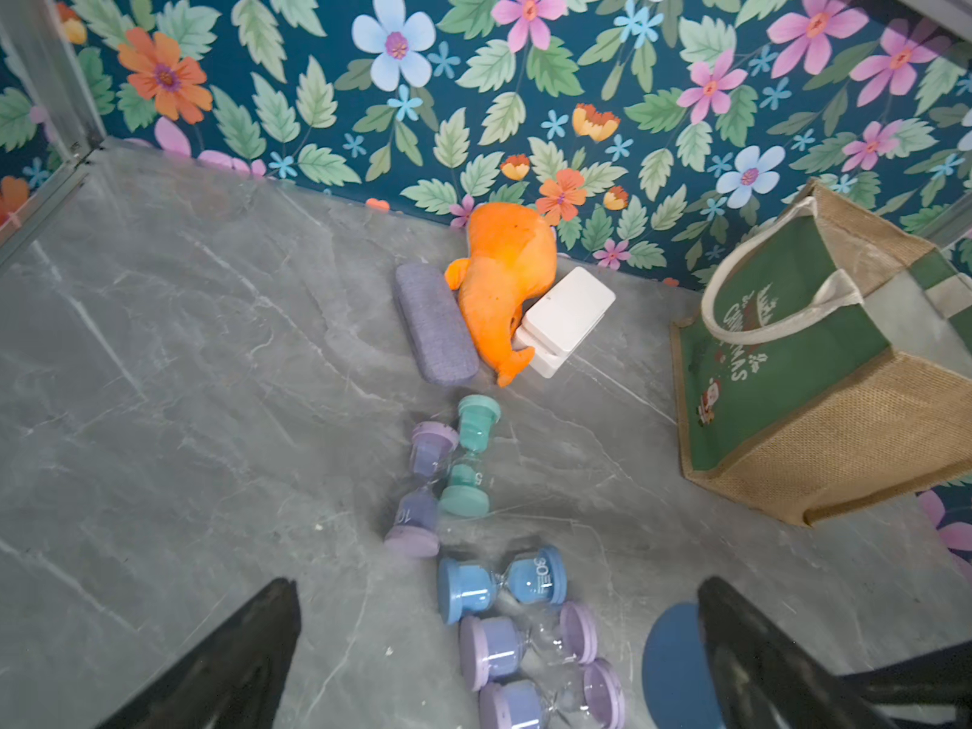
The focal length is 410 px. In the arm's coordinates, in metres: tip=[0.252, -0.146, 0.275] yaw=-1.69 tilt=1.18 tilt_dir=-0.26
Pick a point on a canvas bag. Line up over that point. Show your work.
Canvas bag: pixel (858, 386)
Spot straight below the gripper: (382, 679)
Gap right in the picture ≈ 0.327 m
Gap up in the picture ≈ 0.177 m
Picture right, in the arm's axes = (cos(yaw), sin(yaw)) = (cos(-1.69), sin(-1.69)) = (-0.119, -0.993)
Picture up, in the arm's axes = (-sin(yaw), cos(yaw)) = (0.993, -0.119)
Move = gap right × picture right + gap up × picture up = 0.327 × (-0.119, -0.993) + 0.177 × (0.993, -0.119) = (0.137, -0.346) m
Goal = tip + move = (0.252, -0.146) + (0.137, -0.346) = (0.389, -0.492) m
Length of the move = √(0.137² + (-0.346)²) = 0.372 m
Lined up already (within 0.02 m)? 0.372 ≥ 0.02, so no
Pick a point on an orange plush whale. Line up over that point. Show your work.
Orange plush whale: pixel (506, 274)
Spot straight below the gripper: (382, 679)
Gap right in the picture ≈ 0.065 m
Gap up in the picture ≈ 0.349 m
Picture right, in the arm's axes = (cos(yaw), sin(yaw)) = (cos(-1.69), sin(-1.69)) = (-0.119, -0.993)
Picture up, in the arm's axes = (-sin(yaw), cos(yaw)) = (0.993, -0.119)
Move = gap right × picture right + gap up × picture up = 0.065 × (-0.119, -0.993) + 0.349 × (0.993, -0.119) = (0.339, -0.106) m
Goal = tip + move = (0.252, -0.146) + (0.339, -0.106) = (0.591, -0.252) m
Length of the move = √(0.339² + (-0.106)²) = 0.355 m
Lined up already (within 0.02 m)? 0.355 ≥ 0.02, so no
